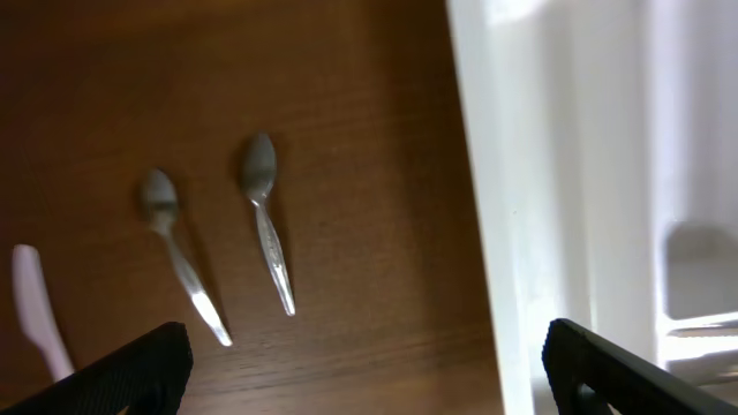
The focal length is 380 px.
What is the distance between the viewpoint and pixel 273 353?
0.920 ft

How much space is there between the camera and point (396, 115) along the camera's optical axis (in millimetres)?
241

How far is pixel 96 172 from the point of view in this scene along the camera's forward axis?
0.256 metres

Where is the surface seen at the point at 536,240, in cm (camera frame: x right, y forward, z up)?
(11.3, 25.3, -2.2)

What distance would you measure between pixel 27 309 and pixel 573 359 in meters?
0.366

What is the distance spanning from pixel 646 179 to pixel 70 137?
1.256 ft

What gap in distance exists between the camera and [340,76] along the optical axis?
0.777ft

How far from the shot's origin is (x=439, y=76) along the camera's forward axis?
235mm

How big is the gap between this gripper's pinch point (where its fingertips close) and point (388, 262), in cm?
16.8

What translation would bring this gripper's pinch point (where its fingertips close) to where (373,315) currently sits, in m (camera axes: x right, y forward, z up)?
(0.003, 0.176, -0.044)

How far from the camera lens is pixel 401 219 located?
255 millimetres

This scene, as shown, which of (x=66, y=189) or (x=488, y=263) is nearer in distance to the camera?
(x=488, y=263)

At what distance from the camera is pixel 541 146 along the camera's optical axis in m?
0.239

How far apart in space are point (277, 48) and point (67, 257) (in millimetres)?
215

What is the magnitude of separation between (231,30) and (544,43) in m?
0.193

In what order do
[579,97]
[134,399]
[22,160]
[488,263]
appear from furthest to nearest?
1. [22,160]
2. [579,97]
3. [488,263]
4. [134,399]

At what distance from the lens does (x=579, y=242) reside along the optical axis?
0.821 ft

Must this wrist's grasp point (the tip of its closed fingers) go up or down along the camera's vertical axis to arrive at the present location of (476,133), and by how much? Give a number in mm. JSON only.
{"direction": "up", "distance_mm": 73}

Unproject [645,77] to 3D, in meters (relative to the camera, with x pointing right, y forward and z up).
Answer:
(0.168, 0.227, 0.080)

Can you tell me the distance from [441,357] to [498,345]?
70mm

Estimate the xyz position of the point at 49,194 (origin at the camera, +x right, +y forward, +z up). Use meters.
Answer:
(-0.226, 0.260, 0.010)

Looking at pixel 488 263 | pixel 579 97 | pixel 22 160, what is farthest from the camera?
pixel 22 160

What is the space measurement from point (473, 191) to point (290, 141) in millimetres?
126

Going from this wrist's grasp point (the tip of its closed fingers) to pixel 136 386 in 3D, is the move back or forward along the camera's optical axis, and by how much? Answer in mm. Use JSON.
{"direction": "back", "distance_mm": 21}

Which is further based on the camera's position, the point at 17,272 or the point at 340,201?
the point at 17,272

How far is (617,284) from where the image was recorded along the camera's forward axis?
25.5cm
